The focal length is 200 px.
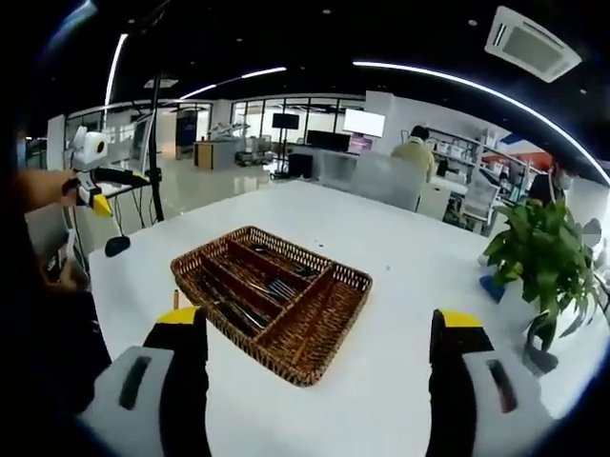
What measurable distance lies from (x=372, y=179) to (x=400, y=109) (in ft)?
13.348

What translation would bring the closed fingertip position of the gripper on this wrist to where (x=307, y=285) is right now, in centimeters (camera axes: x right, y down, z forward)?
(-2.8, 6.6, 24.7)

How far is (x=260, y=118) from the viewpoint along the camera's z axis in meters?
5.622

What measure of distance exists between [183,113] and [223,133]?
1.982m

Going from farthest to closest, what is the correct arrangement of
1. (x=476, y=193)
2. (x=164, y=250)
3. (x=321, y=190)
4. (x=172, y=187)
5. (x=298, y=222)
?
(x=172, y=187)
(x=476, y=193)
(x=321, y=190)
(x=298, y=222)
(x=164, y=250)

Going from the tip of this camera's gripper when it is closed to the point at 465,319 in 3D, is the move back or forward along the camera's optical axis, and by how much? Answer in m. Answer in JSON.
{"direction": "back", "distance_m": 0.055}

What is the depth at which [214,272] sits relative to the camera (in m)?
0.383

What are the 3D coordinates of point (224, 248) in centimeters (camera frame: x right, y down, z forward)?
(-23.0, 6.5, 46.5)

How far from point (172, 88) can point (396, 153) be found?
21.153 ft

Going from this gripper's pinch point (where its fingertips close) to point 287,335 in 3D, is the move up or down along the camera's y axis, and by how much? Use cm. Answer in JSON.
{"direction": "down", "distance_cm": 13.3}

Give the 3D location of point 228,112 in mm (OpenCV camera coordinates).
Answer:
(-2986, -3721, 5642)

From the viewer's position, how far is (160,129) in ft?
14.729

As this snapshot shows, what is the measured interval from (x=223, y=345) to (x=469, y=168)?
498.1cm

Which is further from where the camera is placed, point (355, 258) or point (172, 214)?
point (172, 214)

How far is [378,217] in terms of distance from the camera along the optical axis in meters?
0.859

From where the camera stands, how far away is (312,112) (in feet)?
17.687

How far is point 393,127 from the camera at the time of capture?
4219 millimetres

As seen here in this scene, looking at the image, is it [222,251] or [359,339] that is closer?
[359,339]

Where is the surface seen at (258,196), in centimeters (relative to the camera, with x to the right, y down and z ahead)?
(-26.4, -11.8, 89.6)

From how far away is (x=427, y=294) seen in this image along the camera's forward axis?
0.447 meters

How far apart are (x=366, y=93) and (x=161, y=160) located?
257.10 inches

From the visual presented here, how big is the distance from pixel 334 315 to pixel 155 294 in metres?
0.374

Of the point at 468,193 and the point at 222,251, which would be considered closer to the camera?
the point at 222,251

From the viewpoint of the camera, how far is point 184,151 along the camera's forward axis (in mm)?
5350

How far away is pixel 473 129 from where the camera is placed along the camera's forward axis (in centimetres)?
319.4

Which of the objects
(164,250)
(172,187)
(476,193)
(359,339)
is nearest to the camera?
(359,339)

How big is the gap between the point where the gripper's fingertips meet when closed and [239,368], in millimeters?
227
